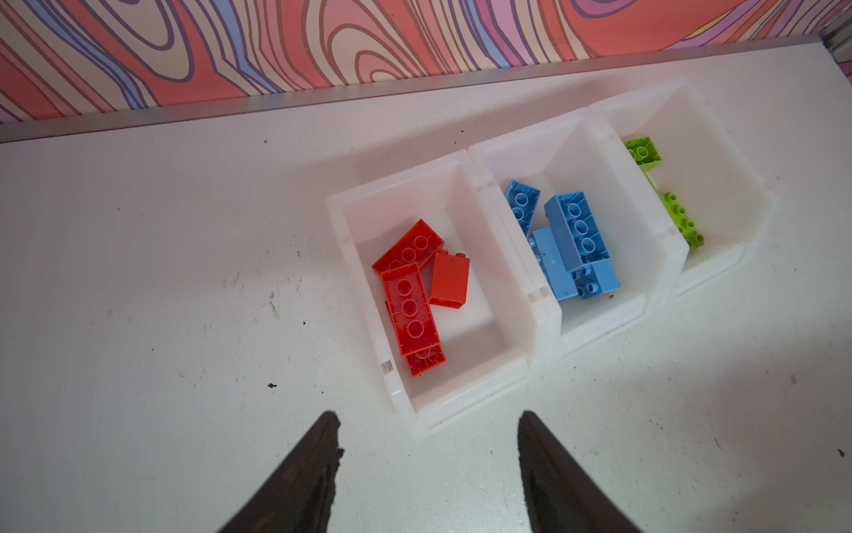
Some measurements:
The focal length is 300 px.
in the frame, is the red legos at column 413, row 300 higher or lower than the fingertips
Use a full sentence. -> The red legos at column 413, row 300 is higher in the frame.
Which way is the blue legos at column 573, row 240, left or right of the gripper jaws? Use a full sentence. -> In this image, the blue legos at column 573, row 240 sits on the gripper's right.
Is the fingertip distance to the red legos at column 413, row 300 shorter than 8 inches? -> yes
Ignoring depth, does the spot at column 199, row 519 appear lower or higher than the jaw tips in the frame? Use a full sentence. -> The spot at column 199, row 519 is lower in the frame.
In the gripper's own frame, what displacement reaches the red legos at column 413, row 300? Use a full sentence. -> In the end effector's frame, the offset from the fingertips to the red legos at column 413, row 300 is 0.4 inches to the left, 2.0 inches down and 5.8 inches forward.
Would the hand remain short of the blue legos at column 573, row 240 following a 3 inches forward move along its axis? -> yes
